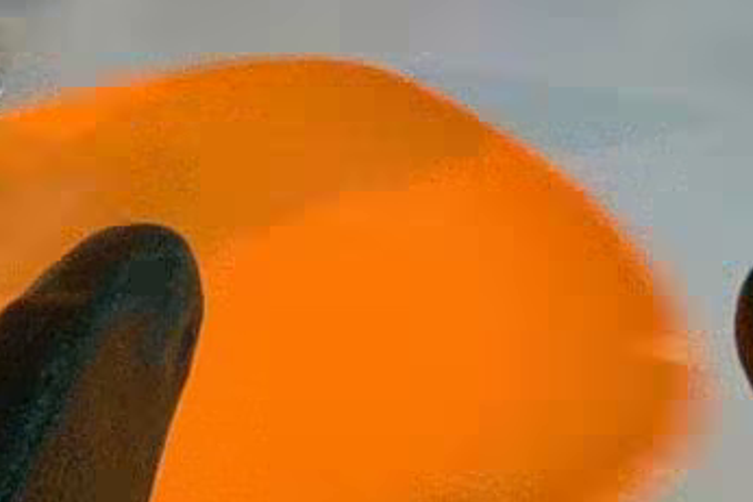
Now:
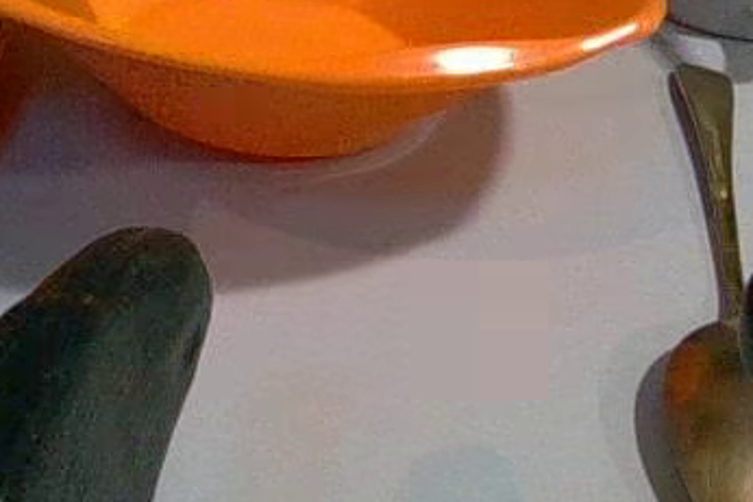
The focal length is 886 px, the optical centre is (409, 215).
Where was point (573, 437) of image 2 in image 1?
out of view
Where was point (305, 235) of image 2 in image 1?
out of view
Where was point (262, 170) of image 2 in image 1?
out of view
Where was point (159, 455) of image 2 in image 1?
on the gripper
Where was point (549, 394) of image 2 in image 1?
out of view
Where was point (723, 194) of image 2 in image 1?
out of view
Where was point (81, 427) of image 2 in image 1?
on the gripper
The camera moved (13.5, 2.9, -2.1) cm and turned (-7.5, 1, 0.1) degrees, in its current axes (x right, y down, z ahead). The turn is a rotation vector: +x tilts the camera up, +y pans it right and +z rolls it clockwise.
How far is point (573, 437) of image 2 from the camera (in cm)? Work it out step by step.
In image 1: out of view, so can't triangulate
Depth by eye: about 16.1 cm
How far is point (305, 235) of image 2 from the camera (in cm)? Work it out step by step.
In image 1: out of view, so can't triangulate
Depth by eye: about 20.0 cm
